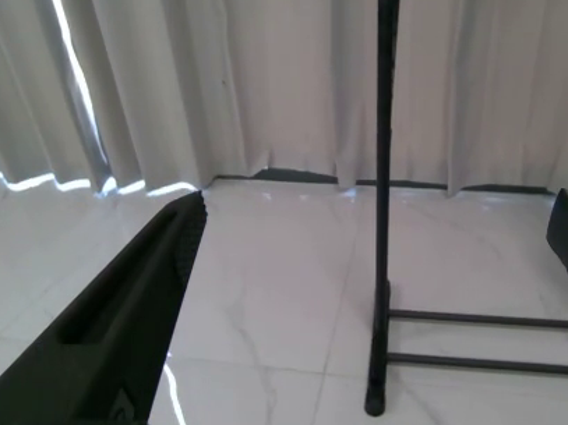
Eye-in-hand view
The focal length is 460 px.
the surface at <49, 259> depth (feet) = 4.8
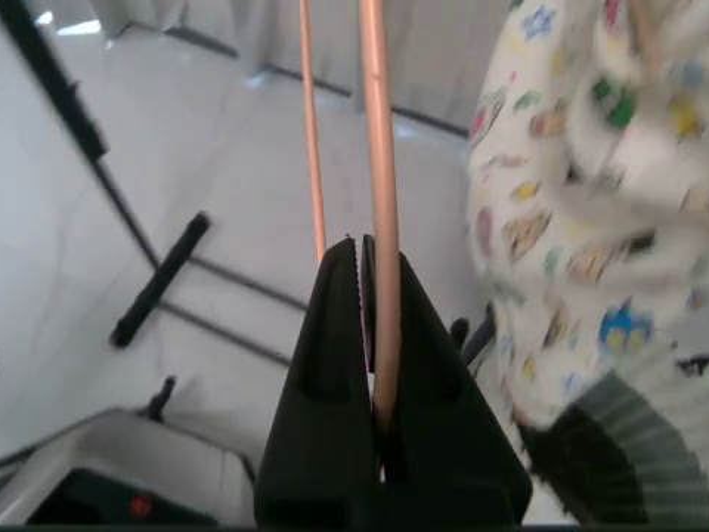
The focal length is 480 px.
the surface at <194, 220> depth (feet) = 4.1
